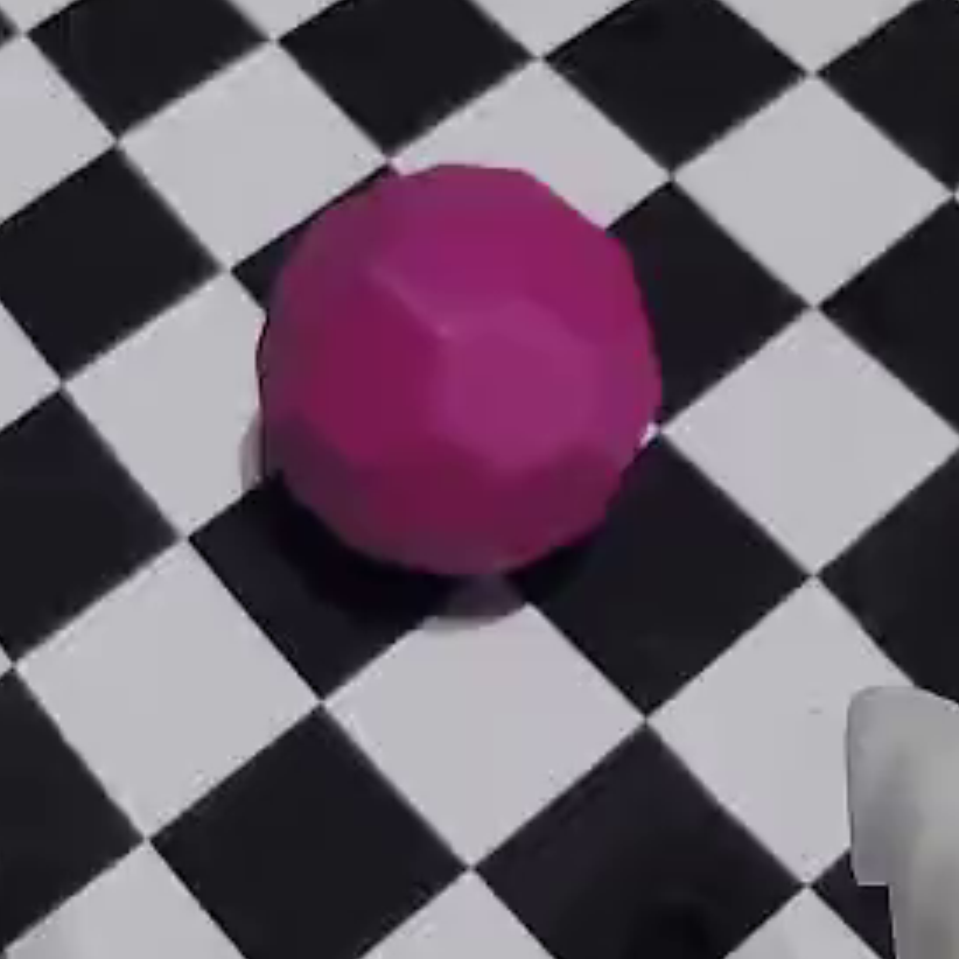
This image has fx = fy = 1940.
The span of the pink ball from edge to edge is 3.2 centimetres.
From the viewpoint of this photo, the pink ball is 14.5 centimetres away.
